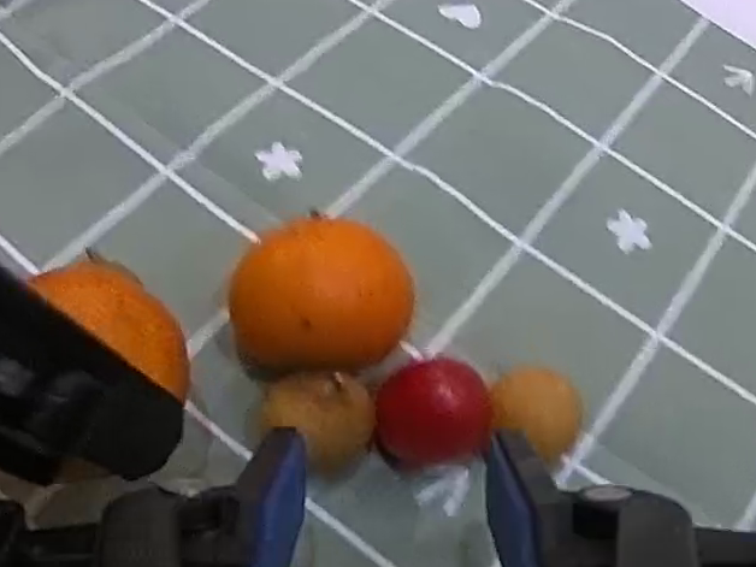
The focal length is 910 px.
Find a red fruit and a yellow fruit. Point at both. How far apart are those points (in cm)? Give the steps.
Red fruit: pixel (429, 411), depth ≈ 20.2 cm
Yellow fruit: pixel (536, 400), depth ≈ 21.1 cm
Offset in the image plane ≈ 2.6 cm
Depth offset = 21.1 - 20.2 = 0.9 cm
Straight-line distance = √(offset in the image plane² + depth offset²) = √(2.6² + 0.9²) = 2.8 cm
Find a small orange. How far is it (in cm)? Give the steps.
Position in the image: (323, 296)
Edge pixels: (229, 291), (414, 294)
Apparent size = √((414 - 229)² + (294 - 291)²) = 185 px
True size ≈ 4.3 cm
Depth = focal length · true size / apparent size = 910 · 4.3 / 185 = 21.2 cm
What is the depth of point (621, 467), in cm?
22.3
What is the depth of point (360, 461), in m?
0.216
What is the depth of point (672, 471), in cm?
22.3
